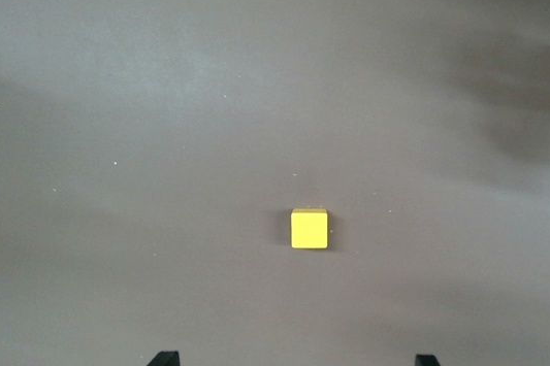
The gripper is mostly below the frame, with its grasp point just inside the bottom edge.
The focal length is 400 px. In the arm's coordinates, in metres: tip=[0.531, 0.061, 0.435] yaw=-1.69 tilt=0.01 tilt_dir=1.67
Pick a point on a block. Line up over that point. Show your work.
Block: pixel (310, 229)
Spot straight below the gripper: (320, 228)
Error right in the image ≈ -0.015 m
Error up in the image ≈ -0.001 m
Image right, in the arm's axes = (cos(yaw), sin(yaw)) = (cos(-1.69), sin(-1.69)) = (-0.119, -0.993)
Image up, in the arm's axes = (-sin(yaw), cos(yaw)) = (0.993, -0.119)
Move = error right × image right + error up × image up = -0.015 × (-0.119, -0.993) + (-0.001) × (0.993, -0.119) = (0.001, 0.015) m
Goal = tip + move = (0.531, 0.061) + (0.001, 0.015) = (0.532, 0.076) m
Distance to move = √(0.001² + 0.015²) = 0.015 m
Lined up already (within 0.02 m)? 0.015 < 0.02, so yes
